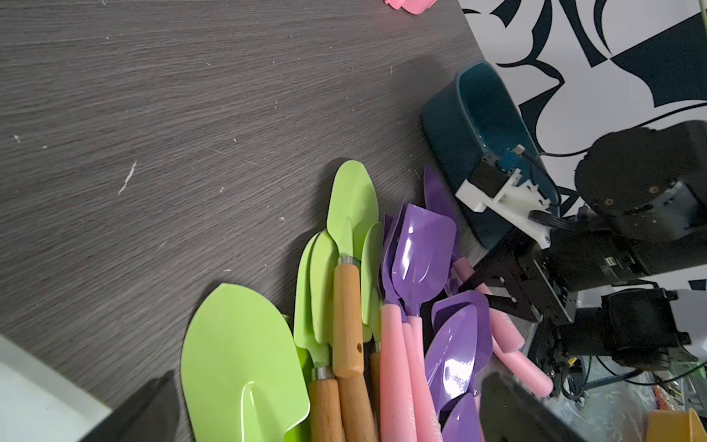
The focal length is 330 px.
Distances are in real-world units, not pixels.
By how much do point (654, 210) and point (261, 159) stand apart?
0.263 meters

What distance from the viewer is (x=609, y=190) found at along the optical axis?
225mm

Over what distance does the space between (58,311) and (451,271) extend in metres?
0.345

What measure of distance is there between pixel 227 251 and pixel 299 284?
2.29 inches

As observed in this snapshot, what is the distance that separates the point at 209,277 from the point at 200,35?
0.184 meters

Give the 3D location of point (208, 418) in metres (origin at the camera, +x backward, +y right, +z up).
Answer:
(-0.186, -0.085, -0.107)

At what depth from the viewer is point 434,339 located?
0.343 metres

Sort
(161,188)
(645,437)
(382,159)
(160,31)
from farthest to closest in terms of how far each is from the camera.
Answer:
(645,437) > (382,159) > (160,31) > (161,188)

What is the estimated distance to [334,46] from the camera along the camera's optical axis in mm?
365

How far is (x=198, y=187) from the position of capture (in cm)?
22.5

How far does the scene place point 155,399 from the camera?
0.083 m

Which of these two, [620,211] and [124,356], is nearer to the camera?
[124,356]

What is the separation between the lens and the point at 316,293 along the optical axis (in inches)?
10.02

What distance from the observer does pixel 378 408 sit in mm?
251

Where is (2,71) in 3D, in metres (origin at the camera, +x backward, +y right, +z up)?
(-0.164, -0.197, 0.078)

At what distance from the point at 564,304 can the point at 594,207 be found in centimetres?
10.0

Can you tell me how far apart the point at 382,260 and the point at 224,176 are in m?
0.153

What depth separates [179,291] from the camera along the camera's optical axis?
0.201 metres

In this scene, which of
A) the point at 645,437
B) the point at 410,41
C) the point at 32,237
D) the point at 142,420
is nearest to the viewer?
the point at 142,420

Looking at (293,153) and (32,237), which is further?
(293,153)

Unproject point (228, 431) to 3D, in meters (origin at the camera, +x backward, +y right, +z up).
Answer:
(-0.187, -0.073, -0.114)

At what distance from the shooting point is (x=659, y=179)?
208mm

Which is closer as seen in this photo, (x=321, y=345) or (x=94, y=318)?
(x=94, y=318)
